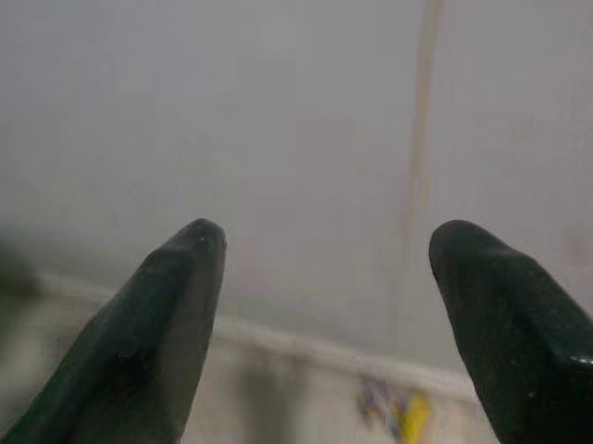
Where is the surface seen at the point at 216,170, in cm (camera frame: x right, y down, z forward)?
(-7.2, -4.2, 33.7)

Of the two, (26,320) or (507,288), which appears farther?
(26,320)

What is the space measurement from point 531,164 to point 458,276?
0.207m

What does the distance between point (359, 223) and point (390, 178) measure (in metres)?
0.063

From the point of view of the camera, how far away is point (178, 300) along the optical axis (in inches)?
2.58

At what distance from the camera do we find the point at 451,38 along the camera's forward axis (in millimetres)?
202

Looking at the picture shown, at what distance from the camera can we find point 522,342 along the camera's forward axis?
6.2 cm

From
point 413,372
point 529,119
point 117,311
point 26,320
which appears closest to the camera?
point 117,311

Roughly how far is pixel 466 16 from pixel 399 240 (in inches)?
7.73

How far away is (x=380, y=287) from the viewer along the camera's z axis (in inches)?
16.29

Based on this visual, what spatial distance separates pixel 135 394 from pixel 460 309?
6.6 cm

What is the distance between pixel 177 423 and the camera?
6.9cm

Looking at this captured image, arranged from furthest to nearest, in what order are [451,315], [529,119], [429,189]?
[429,189] > [529,119] > [451,315]

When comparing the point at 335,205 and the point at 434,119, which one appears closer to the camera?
the point at 434,119

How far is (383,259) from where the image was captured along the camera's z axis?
37.3 centimetres

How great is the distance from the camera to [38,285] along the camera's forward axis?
0.857m

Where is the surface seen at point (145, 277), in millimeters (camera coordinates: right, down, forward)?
(-27, 11, 68)

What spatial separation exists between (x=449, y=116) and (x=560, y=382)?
0.688 ft

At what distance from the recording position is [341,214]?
337 mm

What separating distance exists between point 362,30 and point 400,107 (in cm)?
5.5

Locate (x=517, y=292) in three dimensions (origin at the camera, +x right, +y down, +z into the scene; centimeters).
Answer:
(3.8, 1.3, 6.5)

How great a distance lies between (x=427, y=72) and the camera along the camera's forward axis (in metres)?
0.220

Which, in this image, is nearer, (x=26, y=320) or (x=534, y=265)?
(x=534, y=265)
